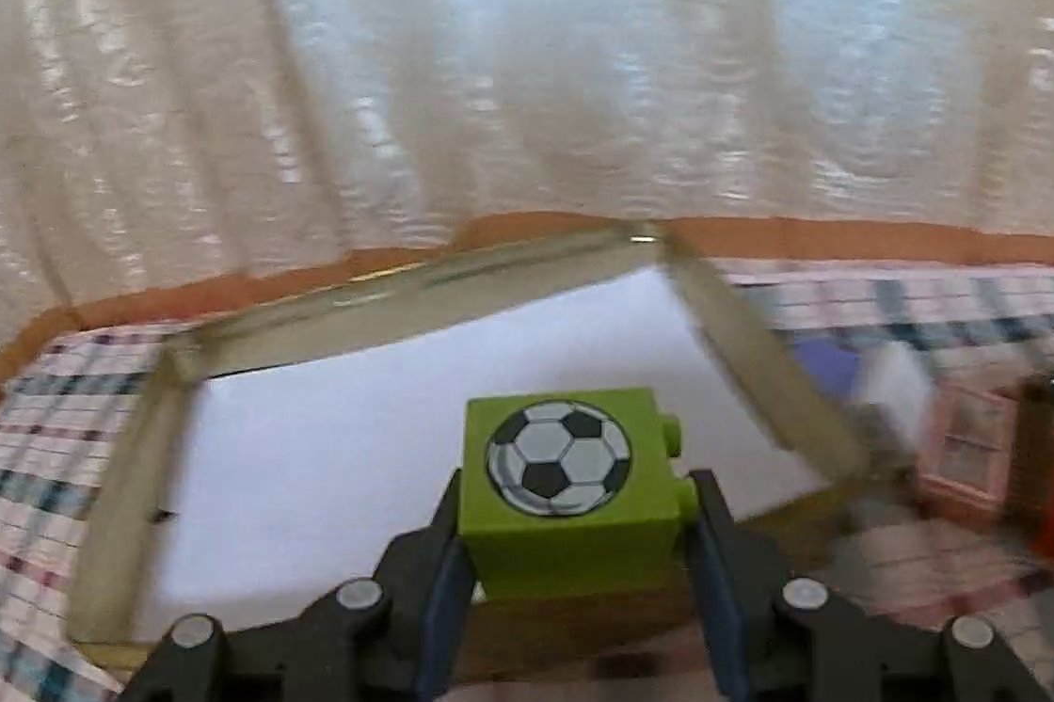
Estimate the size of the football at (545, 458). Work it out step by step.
True size ≈ 2.6 cm
Endpoints: (487, 458), (630, 458)
Apparent size = 630 − 487 = 143 px
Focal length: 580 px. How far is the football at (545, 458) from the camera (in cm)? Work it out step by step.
Depth = focal length × true size ÷ apparent size = 580 × 2.6 ÷ 143 = 10.5 cm
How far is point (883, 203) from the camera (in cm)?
33.1
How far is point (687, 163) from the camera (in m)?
0.319
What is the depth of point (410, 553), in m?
0.089
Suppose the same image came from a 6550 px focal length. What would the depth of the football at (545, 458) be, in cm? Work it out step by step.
Depth = focal length × true size ÷ apparent size = 6550 × 2.6 ÷ 143 = 119.1 cm
